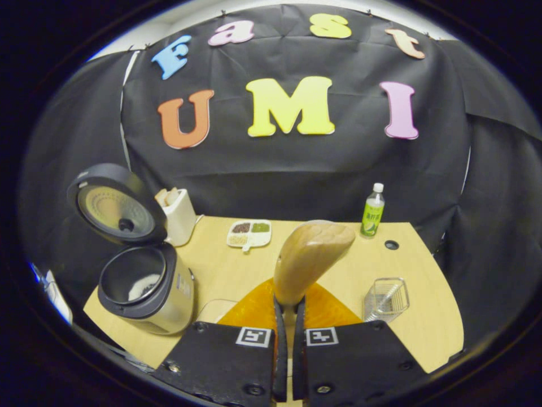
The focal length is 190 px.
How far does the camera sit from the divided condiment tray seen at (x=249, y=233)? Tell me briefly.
Around 66.4 centimetres.
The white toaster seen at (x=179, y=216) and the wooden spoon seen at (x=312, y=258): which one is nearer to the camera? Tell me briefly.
That's the wooden spoon.
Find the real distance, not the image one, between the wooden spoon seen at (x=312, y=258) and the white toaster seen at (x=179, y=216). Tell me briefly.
About 64.4 centimetres, straight-line.
